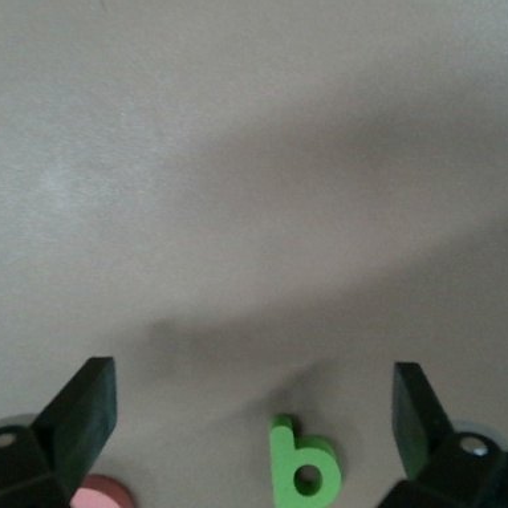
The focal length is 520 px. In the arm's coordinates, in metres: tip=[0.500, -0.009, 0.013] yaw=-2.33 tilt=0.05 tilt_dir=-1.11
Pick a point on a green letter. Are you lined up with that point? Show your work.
Green letter: at (292, 454)
Where the gripper would land: (257, 365)
Offset right in the image ≈ 0.012 m
Offset up in the image ≈ -0.030 m
Image right, in the arm's axes = (cos(yaw), sin(yaw)) = (cos(-2.33), sin(-2.33)) = (-0.688, -0.725)
Image up, in the arm's axes = (-sin(yaw), cos(yaw)) = (0.725, -0.688)
Move = offset right · image right + offset up · image up = 0.012 · (-0.688, -0.725) + (-0.030) · (0.725, -0.688) = (-0.030, 0.012) m
Target = tip + move = (0.500, -0.009) + (-0.030, 0.012) = (0.470, 0.003) m
Distance to move = √((-0.030)² + 0.012²) = 0.032 m
Lined up (within 0.02 m)? 0.032 ≥ 0.02, so no
